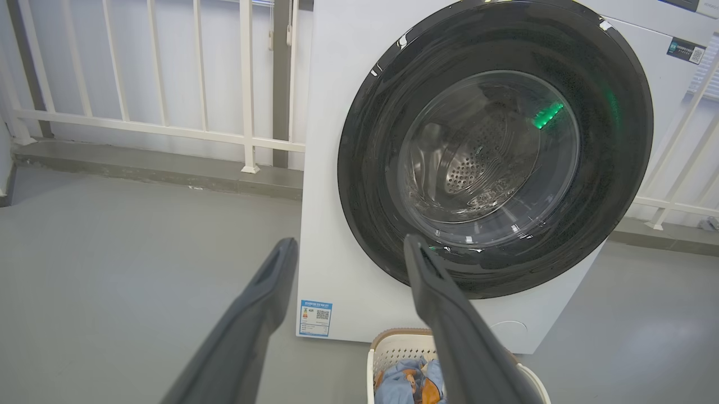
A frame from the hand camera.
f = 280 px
The spot at pixel [600, 284] appears at a camera distance of 95.4 cm.
The spot at pixel [183, 180] has a depth from the camera of 121.4 cm.
In camera coordinates, the spot at pixel [108, 150] has a depth of 127.1 cm.
The depth at the spot at pixel [162, 36] is 103.4 cm.
Checking the spot at pixel [448, 372] against the spot at pixel [530, 34], the one with less depth is the spot at pixel [448, 372].
